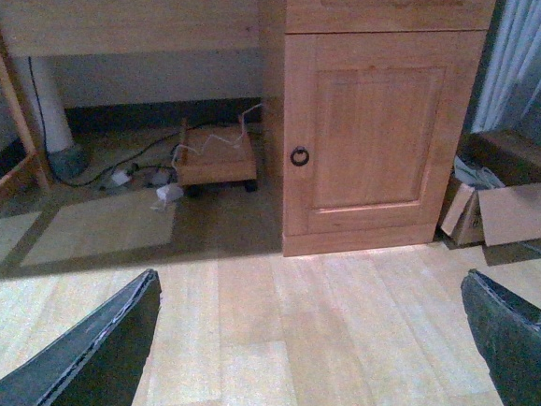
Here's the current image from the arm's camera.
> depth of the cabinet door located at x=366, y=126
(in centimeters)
about 81.0 centimetres
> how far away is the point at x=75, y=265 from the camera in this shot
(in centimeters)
about 96.5 centimetres
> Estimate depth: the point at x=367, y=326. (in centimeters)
about 76.4 centimetres
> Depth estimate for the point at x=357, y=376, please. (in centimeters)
about 67.1 centimetres
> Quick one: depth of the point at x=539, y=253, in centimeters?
about 89.5 centimetres
